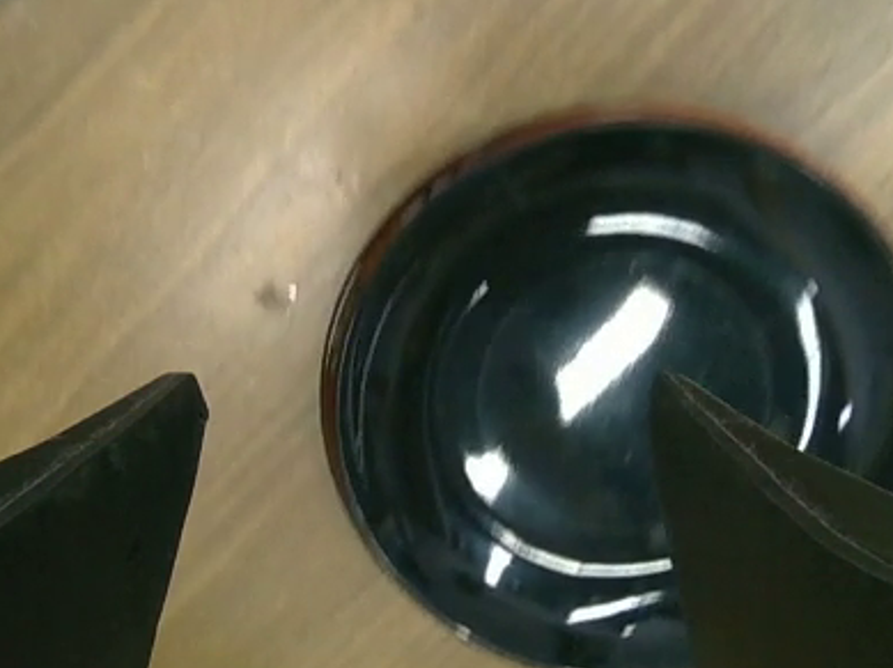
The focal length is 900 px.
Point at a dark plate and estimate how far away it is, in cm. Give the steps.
Position in the image: (584, 258)
Edge pixels: (384, 564), (841, 198)
Size in pixels = √((841 - 384)² + (564 - 198)²) = 585 px
Physical size ≈ 14.6 cm
Depth = focal length × physical size / size in pixels = 900 × 14.6 / 585 = 22.5 cm
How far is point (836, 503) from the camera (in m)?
0.089
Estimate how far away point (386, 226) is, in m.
0.248
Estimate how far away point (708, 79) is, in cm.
23.8
